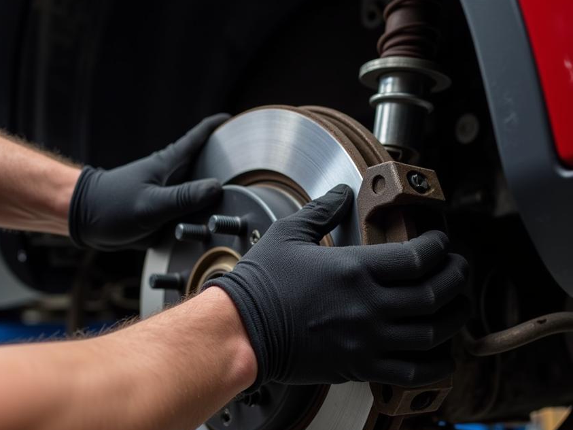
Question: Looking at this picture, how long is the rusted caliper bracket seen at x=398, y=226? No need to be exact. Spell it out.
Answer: One hundred eighty-nine millimetres

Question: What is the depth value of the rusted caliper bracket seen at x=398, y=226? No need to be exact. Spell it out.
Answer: Eight hundred sixty-eight millimetres

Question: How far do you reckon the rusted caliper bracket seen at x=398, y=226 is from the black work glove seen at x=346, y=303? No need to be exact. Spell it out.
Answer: Seventy-three millimetres

